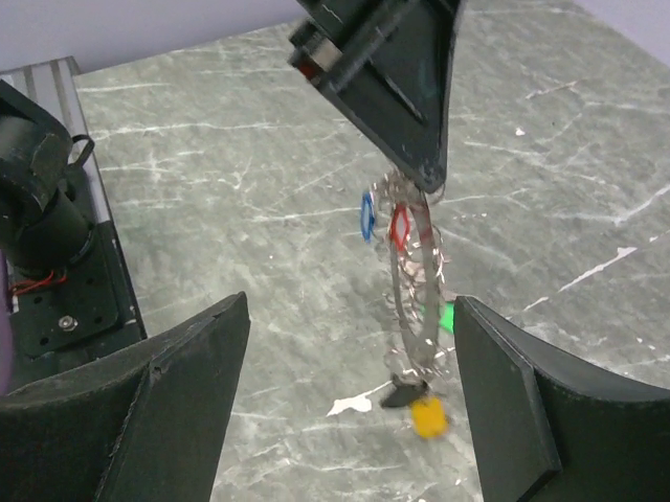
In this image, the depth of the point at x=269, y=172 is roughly 48 cm.
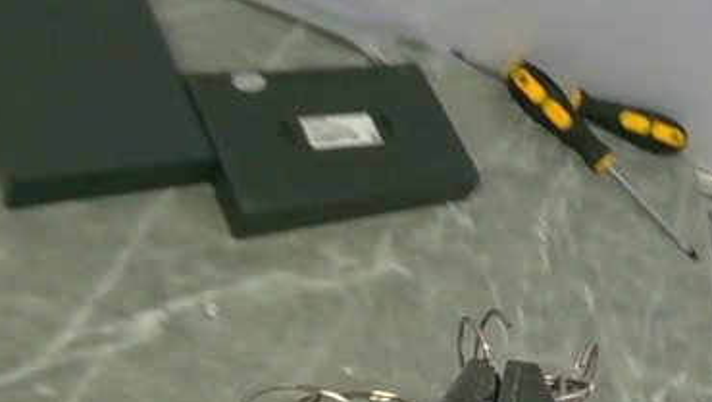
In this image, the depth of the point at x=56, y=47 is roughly 49 cm.
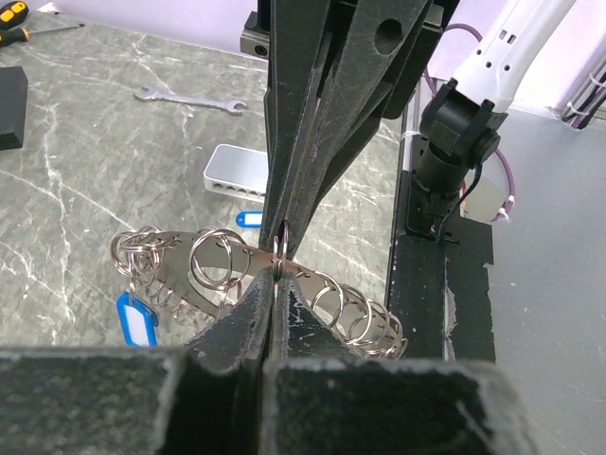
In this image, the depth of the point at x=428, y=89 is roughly 74 cm.
